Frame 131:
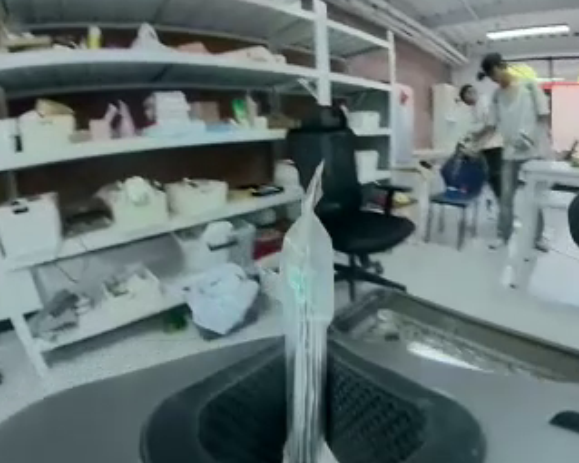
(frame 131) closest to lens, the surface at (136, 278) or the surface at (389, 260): the surface at (136, 278)
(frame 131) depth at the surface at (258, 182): 7.4 feet
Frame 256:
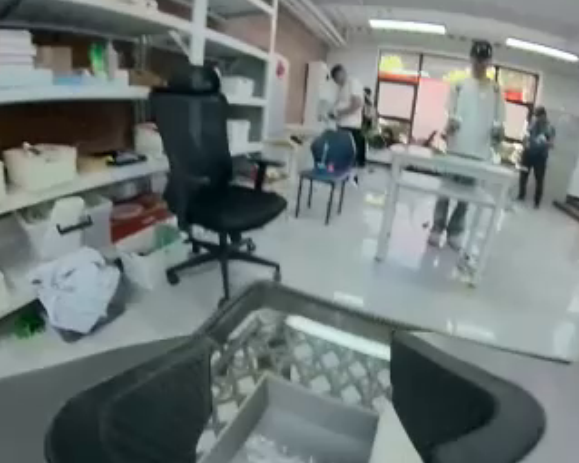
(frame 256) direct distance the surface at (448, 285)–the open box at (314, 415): 5.8 feet
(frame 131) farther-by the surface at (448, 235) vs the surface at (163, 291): 3.3 feet
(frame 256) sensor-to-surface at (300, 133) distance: 11.6 feet
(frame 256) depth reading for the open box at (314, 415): 0.8 feet
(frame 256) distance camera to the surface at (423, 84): 15.0 feet
